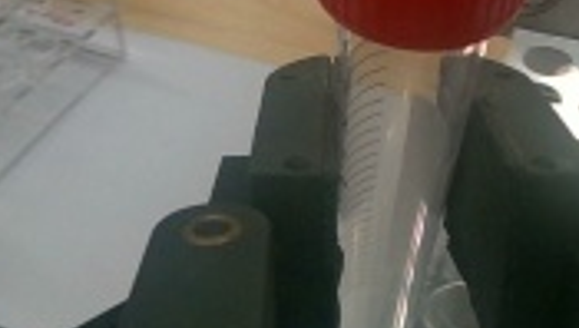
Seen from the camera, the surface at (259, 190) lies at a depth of 8 cm.
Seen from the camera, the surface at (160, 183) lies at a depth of 32 cm.
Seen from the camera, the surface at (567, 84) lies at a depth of 25 cm.
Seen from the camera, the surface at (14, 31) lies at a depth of 34 cm.
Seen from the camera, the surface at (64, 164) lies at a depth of 33 cm.
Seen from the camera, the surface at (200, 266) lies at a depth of 7 cm.
